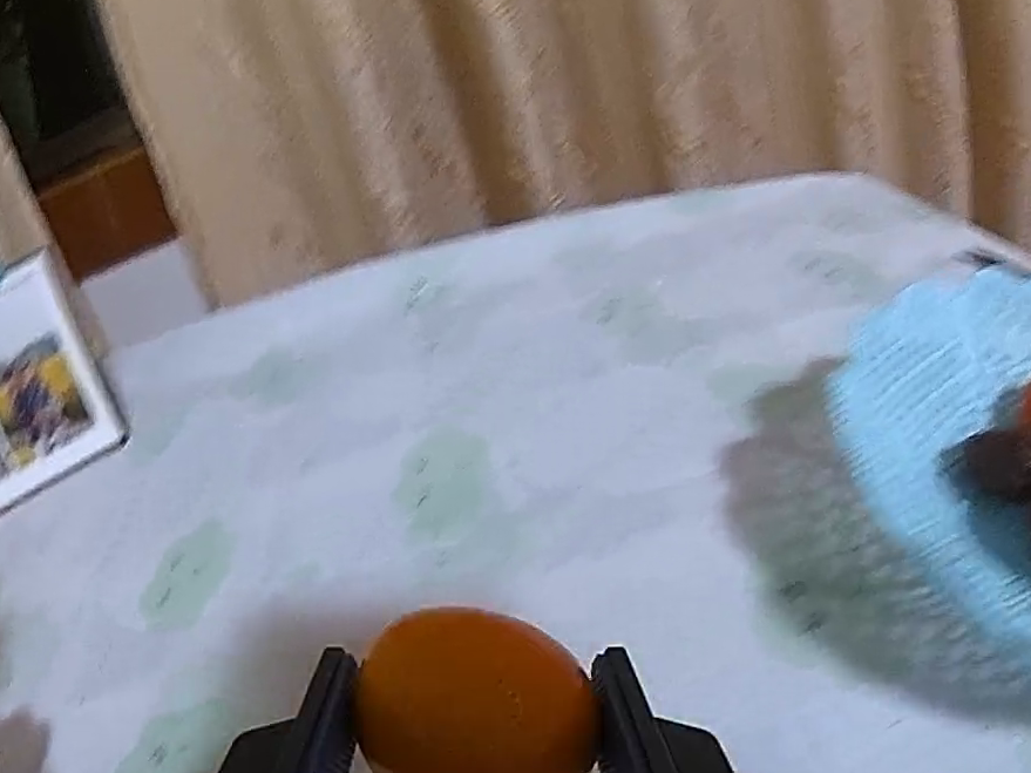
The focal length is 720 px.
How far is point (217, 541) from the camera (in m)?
0.32
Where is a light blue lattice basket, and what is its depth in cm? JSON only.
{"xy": [935, 367], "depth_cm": 23.4}
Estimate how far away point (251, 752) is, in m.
0.09
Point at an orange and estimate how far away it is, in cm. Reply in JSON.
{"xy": [479, 717], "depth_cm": 10.3}
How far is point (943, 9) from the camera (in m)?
0.55
